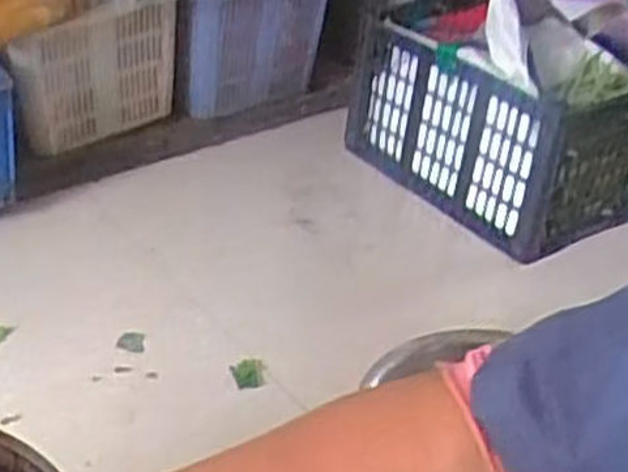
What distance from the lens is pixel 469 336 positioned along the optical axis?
1.331 meters

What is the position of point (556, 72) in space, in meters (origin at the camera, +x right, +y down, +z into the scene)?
(0.378, -0.257, 1.614)

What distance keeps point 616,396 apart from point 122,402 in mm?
967

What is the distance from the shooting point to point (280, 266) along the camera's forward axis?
1.567m

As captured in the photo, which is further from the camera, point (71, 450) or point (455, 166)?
point (455, 166)

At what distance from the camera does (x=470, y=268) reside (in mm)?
1657

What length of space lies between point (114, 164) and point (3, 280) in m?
0.464

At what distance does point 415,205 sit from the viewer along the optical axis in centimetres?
172.2

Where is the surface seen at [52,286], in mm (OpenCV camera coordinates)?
(-390, 76, 1427)

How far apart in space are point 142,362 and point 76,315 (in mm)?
130

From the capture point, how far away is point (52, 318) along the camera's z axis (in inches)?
54.30

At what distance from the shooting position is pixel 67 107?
1.627m

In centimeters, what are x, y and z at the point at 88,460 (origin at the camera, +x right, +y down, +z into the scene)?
(-27.3, 27.3, 115.7)

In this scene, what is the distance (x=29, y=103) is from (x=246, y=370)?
60.8cm

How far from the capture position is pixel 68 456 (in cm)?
115.4

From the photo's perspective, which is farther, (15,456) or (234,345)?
(234,345)

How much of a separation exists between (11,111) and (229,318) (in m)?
0.478

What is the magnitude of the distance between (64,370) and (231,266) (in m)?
0.334

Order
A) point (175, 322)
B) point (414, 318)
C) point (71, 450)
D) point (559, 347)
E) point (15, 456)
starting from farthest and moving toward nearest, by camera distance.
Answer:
point (414, 318)
point (175, 322)
point (71, 450)
point (15, 456)
point (559, 347)

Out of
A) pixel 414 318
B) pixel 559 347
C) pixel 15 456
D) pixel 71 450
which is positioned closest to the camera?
pixel 559 347

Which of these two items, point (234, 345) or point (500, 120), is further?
point (500, 120)

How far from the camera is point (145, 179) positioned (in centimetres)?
171.4

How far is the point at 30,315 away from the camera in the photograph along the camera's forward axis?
139.8 cm
